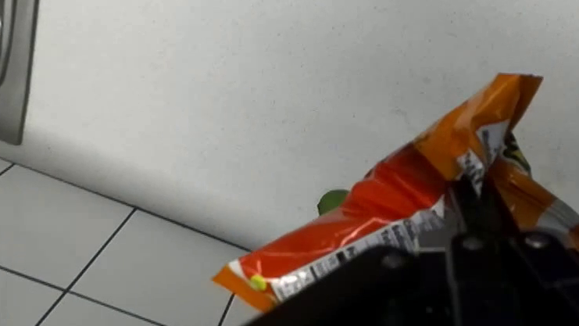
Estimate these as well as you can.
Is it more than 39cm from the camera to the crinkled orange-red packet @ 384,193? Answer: no
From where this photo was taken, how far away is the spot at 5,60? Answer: about 90.2cm
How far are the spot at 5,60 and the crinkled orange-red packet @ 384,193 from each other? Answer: about 86.9cm
